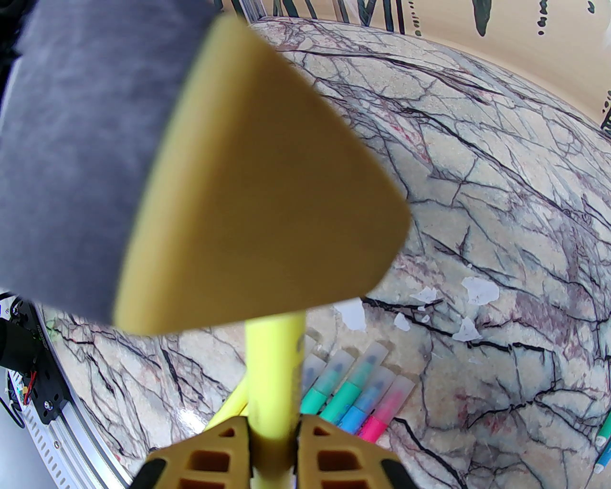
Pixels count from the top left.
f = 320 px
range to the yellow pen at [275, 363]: 2.9 in
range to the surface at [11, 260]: 1.2 in
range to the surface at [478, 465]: 6.1 in
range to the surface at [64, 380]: 11.2 in
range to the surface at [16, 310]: 13.8 in
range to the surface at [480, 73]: 13.1 in
